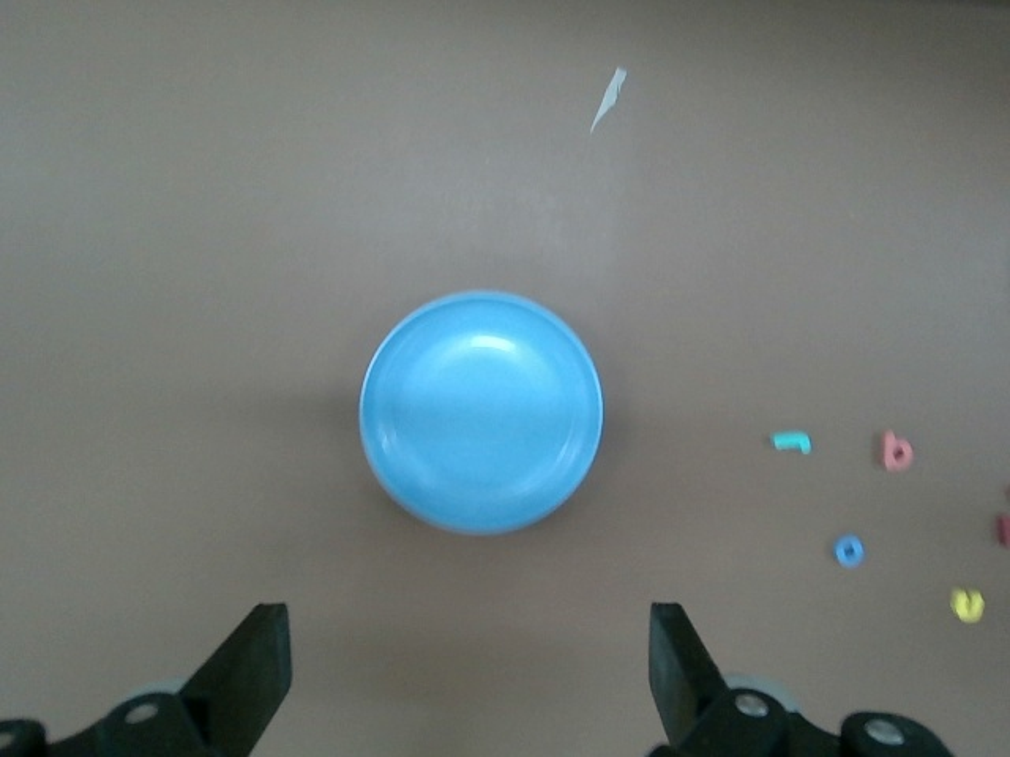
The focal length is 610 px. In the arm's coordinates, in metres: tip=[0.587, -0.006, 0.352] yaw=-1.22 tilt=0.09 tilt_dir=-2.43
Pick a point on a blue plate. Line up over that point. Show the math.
Blue plate: at (482, 410)
Spot straight below the gripper: (484, 387)
Gap right in the picture ≈ -0.002 m
Gap up in the picture ≈ -0.020 m
Picture right, in the arm's axes = (cos(yaw), sin(yaw)) = (cos(-1.22), sin(-1.22)) = (0.344, -0.939)
Picture up, in the arm's axes = (-sin(yaw), cos(yaw)) = (0.939, 0.344)
Move = gap right × picture right + gap up × picture up = -0.002 × (0.344, -0.939) + (-0.020) × (0.939, 0.344) = (-0.019, -0.005) m
Goal = tip + move = (0.587, -0.006) + (-0.019, -0.005) = (0.568, -0.011) m
Length of the move = √((-0.019)² + (-0.005)²) = 0.01965 m
Lined up before moving (within 0.02 m)? 0.01965 < 0.02, so yes
